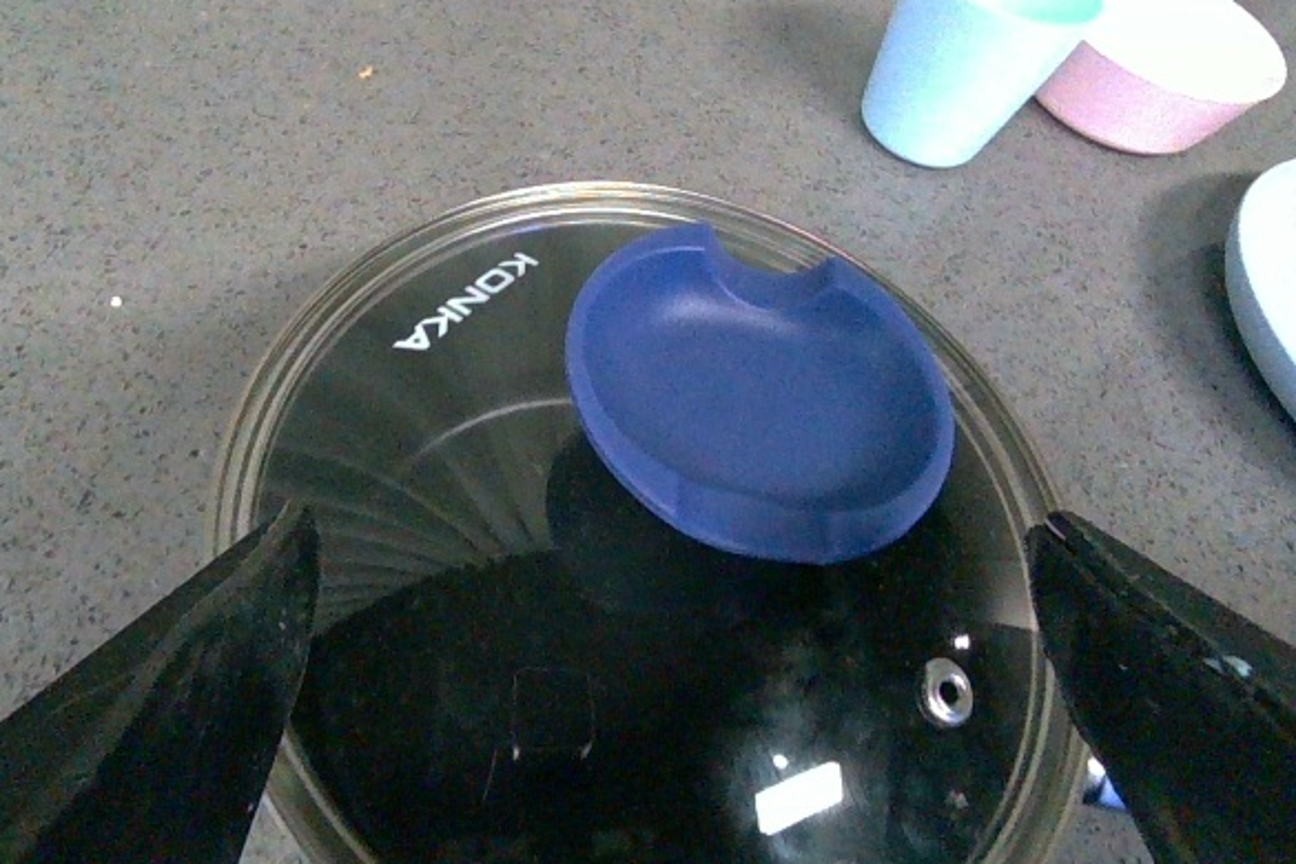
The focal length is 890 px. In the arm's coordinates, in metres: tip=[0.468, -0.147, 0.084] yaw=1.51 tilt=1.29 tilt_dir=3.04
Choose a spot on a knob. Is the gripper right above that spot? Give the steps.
Knob: at (758, 388)
Where the gripper would land: (506, 854)
Gap right in the image ≈ 0.021 m
Gap up in the image ≈ 0.036 m
Image right, in the arm's axes = (cos(yaw), sin(yaw)) = (cos(1.51), sin(1.51)) = (0.061, 0.998)
Image up, in the arm's axes = (-sin(yaw), cos(yaw)) = (-0.998, 0.061)
Move = gap right * image right + gap up * image up = 0.021 * (0.061, 0.998) + 0.036 * (-0.998, 0.061) = (-0.035, 0.023) m
Target = tip + move = (0.468, -0.147) + (-0.035, 0.023) = (0.433, -0.124) m
Length of the move = sqrt((-0.035)^2 + 0.023^2) = 0.042 m
Lined up (within 0.02 m)? 0.042 >= 0.02, so no
